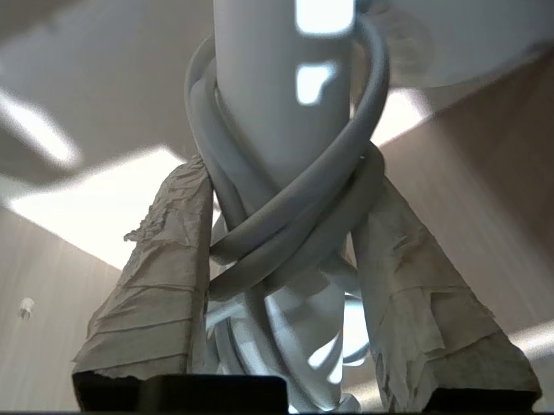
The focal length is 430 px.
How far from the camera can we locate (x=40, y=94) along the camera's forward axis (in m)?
0.183

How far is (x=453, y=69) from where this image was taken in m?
0.200

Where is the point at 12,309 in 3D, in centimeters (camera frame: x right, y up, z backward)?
(-13.5, -5.2, -20.6)

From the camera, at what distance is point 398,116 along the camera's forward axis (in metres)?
0.223

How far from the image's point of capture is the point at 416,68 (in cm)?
19.8

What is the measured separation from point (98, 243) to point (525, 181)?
23.1 centimetres

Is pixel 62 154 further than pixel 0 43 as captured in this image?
Yes

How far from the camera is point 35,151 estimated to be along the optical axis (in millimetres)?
207

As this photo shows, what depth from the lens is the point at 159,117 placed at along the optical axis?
0.203 meters

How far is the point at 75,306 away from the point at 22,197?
6.9 centimetres

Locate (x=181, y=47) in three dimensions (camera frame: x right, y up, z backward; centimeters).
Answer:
(-4.1, 6.8, -17.6)

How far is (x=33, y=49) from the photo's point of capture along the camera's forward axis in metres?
0.167

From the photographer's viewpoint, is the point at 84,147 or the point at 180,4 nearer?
the point at 180,4

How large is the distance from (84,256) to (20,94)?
0.367 ft

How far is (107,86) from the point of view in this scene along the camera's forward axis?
184 millimetres

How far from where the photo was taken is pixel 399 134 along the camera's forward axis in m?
0.230

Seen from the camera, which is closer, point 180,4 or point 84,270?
point 180,4

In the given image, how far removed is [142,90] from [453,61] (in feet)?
0.464

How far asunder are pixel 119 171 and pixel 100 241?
61 millimetres

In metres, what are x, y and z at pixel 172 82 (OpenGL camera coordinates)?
(-0.048, 0.057, -0.188)

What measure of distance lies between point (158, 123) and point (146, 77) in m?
0.027
